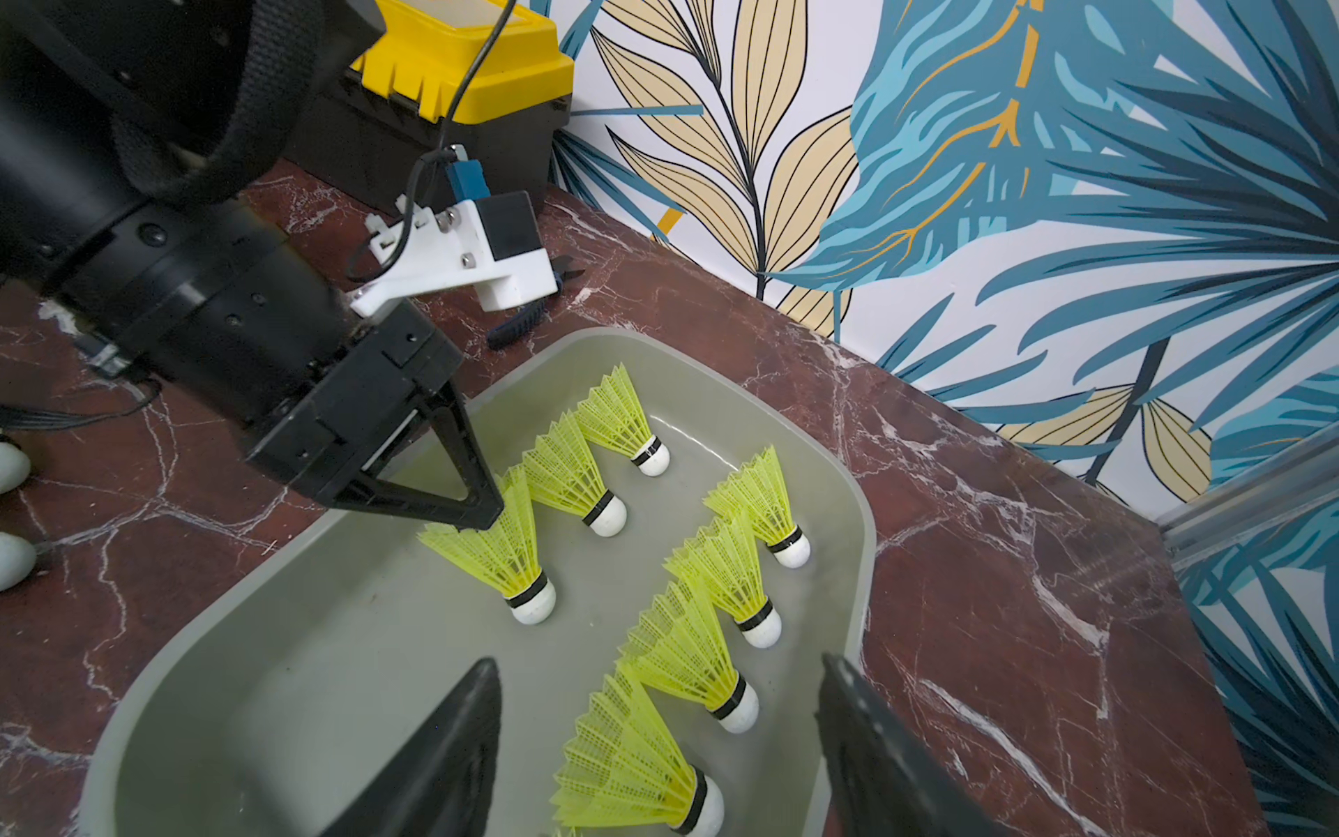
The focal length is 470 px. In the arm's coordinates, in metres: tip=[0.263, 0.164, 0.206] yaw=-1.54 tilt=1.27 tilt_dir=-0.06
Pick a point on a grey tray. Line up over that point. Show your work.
Grey tray: at (267, 713)
Spot straight below the gripper: (557, 815)
Gap right in the image ≈ -0.138 m
Gap up in the image ≈ 0.030 m
Image right, in the arm's axes = (cos(yaw), sin(yaw)) = (cos(-1.54), sin(-1.54)) = (0.031, -1.000)
Image up, in the arm's axes = (-sin(yaw), cos(yaw)) = (1.000, 0.031)
Move = gap right * image right + gap up * image up = -0.138 * (0.031, -1.000) + 0.030 * (1.000, 0.031) = (0.026, 0.139) m
Goal = tip + move = (0.263, 0.164) + (0.026, 0.139) = (0.289, 0.303) m
Length of the move = sqrt(0.026^2 + 0.139^2) = 0.141 m
Already lined up (within 0.02 m)? 0.141 >= 0.02, so no
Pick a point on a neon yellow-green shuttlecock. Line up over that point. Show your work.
Neon yellow-green shuttlecock: at (755, 492)
Spot straight below the gripper: (557, 815)
Gap right in the image ≈ 0.106 m
Gap up in the image ≈ 0.165 m
Image right, in the arm's axes = (cos(yaw), sin(yaw)) = (cos(-1.54), sin(-1.54)) = (0.031, -1.000)
Image up, in the arm's axes = (-sin(yaw), cos(yaw)) = (1.000, 0.031)
Move = gap right * image right + gap up * image up = 0.106 * (0.031, -1.000) + 0.165 * (1.000, 0.031) = (0.168, -0.101) m
Goal = tip + move = (0.263, 0.164) + (0.168, -0.101) = (0.431, 0.063) m
Length of the move = sqrt(0.168^2 + (-0.101)^2) = 0.196 m
Already lined up (within 0.02 m)? 0.196 >= 0.02, so no
